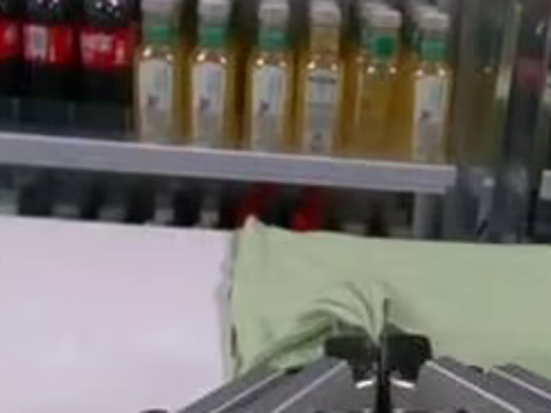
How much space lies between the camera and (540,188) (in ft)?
3.257

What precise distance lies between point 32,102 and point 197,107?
213 millimetres

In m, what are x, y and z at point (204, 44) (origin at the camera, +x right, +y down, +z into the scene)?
(-0.090, -0.211, 0.966)

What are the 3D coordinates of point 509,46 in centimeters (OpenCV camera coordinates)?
(27.7, -18.9, 85.4)

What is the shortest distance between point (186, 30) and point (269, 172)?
0.221 m

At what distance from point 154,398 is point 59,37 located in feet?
2.359

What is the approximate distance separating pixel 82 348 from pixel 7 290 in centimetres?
7.5

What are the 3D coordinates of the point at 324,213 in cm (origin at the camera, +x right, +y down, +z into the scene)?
(7.9, 0.9, 117.6)

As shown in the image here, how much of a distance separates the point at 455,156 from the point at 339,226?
251mm

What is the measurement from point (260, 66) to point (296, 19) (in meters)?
0.093

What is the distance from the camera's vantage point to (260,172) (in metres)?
0.984

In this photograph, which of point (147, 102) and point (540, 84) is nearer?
point (540, 84)

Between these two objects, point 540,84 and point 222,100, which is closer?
point 540,84

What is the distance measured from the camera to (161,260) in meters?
0.469

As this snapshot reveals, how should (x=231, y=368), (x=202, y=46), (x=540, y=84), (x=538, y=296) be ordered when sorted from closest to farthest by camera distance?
1. (x=231, y=368)
2. (x=538, y=296)
3. (x=540, y=84)
4. (x=202, y=46)

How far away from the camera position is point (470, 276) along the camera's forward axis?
47.4 cm

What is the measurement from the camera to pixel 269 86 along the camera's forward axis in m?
0.973

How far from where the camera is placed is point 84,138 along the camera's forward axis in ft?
3.216

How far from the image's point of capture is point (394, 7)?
3.413ft

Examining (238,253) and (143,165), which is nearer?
(238,253)

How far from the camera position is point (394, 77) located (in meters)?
0.982

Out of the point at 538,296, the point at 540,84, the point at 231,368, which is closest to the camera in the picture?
the point at 231,368

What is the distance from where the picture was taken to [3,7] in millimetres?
946
